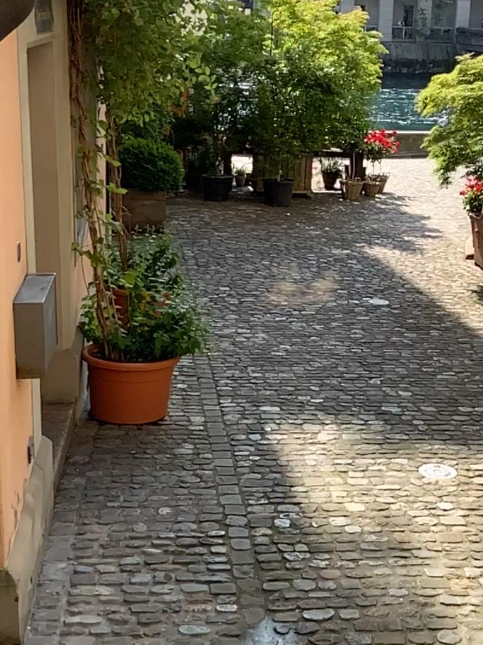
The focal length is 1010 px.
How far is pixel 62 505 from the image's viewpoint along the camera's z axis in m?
4.50

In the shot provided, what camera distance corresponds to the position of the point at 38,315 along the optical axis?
12.9 feet

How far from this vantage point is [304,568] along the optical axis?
402cm

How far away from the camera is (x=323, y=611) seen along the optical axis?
3.71 meters
